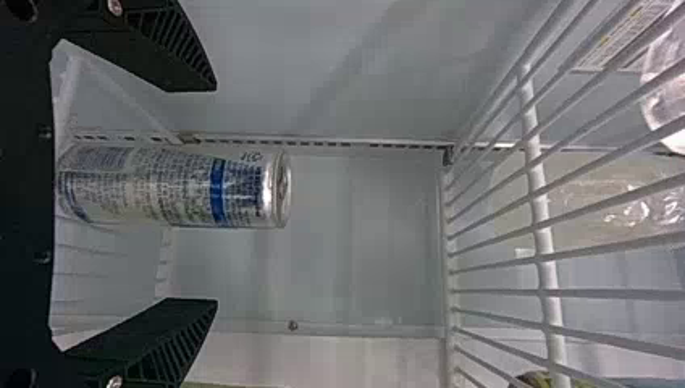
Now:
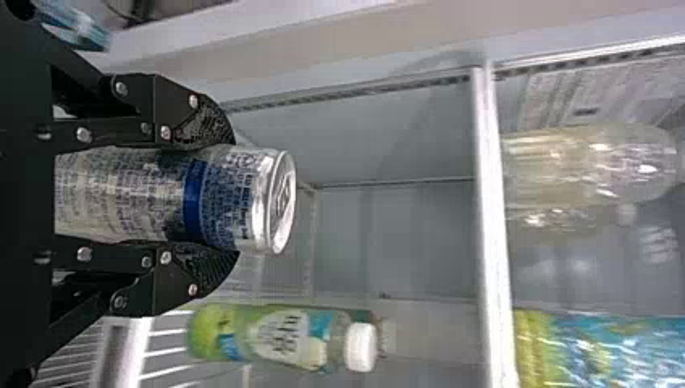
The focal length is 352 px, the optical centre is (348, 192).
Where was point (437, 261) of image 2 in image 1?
[381, 270]
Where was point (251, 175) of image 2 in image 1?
moved
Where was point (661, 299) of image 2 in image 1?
[663, 322]
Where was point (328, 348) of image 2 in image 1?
out of view
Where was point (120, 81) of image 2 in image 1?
moved
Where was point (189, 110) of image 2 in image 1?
moved
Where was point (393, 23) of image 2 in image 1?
out of view
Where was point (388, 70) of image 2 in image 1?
out of view
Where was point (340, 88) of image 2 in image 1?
out of view
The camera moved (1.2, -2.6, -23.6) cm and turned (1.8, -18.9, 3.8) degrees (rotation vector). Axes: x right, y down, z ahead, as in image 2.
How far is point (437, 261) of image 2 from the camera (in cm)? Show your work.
In image 1: (381, 270)
Lens distortion: small
Corrected for the turn = (381, 270) rotated by (-1.8, 18.9, -3.8) degrees = (514, 283)
Parallax in x = 514 − 437 = 77 px
Pixels from centre = 514 − 348 = 166 px
Depth = (focal length × move right − pixels from centre × move ahead) ÷ parallax = (352 × 1.2 − 166 × (-23.6)) ÷ 77 = (422.4 − (-3917.6)) ÷ 77 = 4340 ÷ 77 = 56.4 cm
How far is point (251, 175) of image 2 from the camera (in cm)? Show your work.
In image 1: it moved, so can't triangulate
Depth ≈ 15.2 cm
